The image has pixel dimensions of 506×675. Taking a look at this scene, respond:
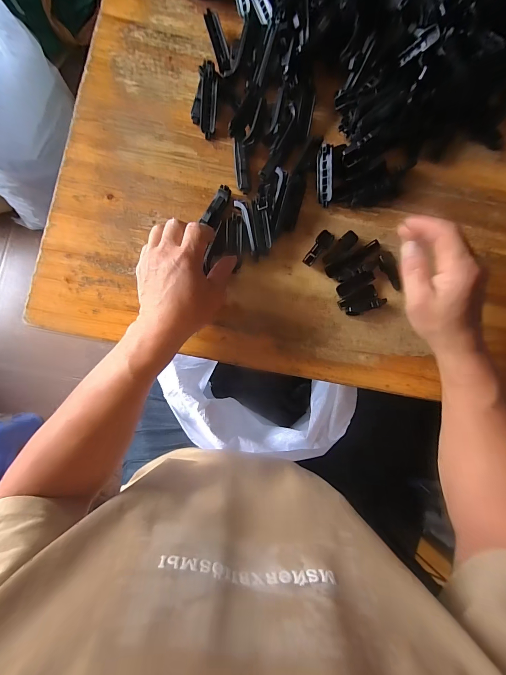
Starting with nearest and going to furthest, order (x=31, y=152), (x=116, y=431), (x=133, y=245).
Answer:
1. (x=116, y=431)
2. (x=133, y=245)
3. (x=31, y=152)

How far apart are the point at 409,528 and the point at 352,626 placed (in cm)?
38.7

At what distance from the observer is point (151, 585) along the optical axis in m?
0.205

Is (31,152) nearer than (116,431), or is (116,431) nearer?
(116,431)

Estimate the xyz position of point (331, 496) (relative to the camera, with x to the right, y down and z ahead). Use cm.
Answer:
(8.8, 17.9, 34.5)

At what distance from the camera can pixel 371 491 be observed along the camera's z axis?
543 millimetres

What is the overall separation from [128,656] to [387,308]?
0.389m

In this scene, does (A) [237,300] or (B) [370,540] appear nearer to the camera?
(B) [370,540]

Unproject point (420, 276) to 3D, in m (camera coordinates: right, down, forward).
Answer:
(0.164, -0.060, 0.300)

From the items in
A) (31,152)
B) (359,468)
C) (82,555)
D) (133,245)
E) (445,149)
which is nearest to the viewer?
(82,555)

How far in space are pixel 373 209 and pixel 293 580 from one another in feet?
1.347

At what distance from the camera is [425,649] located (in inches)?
7.84

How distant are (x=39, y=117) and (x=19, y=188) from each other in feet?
0.644

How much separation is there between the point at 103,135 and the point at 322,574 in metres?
0.515

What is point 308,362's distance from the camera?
37.9 cm

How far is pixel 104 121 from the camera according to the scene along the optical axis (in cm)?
38.2

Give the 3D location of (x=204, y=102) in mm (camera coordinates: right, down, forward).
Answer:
(-60, -288, 376)

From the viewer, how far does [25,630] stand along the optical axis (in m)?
0.177

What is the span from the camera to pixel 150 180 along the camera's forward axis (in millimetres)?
382

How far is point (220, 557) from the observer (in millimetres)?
239

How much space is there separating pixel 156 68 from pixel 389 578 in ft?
1.985

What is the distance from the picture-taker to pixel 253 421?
1.795 ft

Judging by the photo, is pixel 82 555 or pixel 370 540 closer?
pixel 82 555
